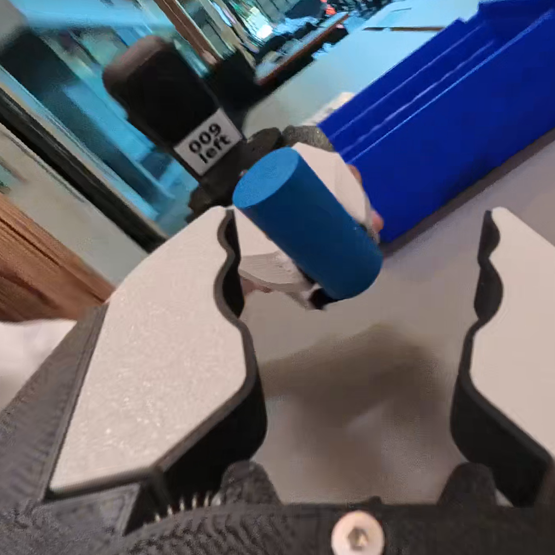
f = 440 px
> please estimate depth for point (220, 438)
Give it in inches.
approximately 2.9 in
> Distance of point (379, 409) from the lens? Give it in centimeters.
approximately 31.1 cm
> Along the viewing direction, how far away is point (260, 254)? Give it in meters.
approximately 0.201 m
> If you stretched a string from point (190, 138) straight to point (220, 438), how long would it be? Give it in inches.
approximately 9.4 in
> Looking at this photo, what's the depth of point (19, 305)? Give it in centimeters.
approximately 90.3 cm
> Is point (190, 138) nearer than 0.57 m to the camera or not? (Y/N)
Y
